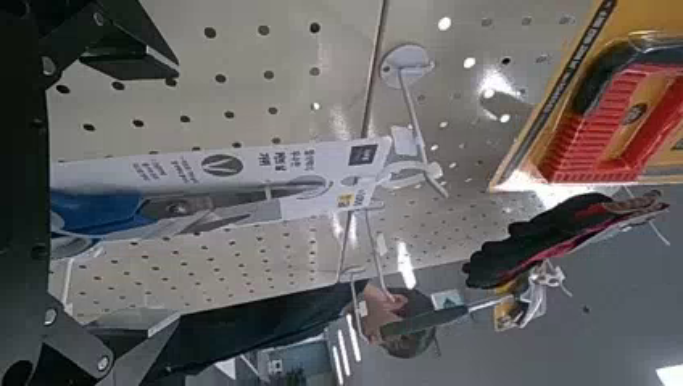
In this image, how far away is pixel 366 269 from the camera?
0.518m

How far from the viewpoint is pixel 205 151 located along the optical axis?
141mm

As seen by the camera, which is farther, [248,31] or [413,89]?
[413,89]

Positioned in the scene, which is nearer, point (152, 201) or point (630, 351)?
point (152, 201)

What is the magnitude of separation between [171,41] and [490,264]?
12.21 inches

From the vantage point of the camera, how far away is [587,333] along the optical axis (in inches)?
61.69

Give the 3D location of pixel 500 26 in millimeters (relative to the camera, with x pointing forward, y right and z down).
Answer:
(226, 102, -112)

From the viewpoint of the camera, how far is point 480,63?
24.8 centimetres

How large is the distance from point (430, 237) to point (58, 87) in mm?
411

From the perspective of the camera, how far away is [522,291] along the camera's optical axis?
0.509 metres

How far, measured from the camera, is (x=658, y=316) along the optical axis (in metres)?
1.301

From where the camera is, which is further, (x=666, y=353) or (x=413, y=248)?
(x=666, y=353)

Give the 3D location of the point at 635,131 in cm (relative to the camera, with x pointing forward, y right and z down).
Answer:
(21.0, 17.7, -4.0)

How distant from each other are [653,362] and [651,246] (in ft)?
1.418

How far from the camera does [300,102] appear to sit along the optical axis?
24.1cm

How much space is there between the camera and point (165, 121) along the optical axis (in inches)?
9.02

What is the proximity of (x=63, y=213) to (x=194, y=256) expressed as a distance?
24.0 centimetres

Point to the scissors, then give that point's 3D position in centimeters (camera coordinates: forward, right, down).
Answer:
[113,213], at (15.5, -10.3, 0.7)
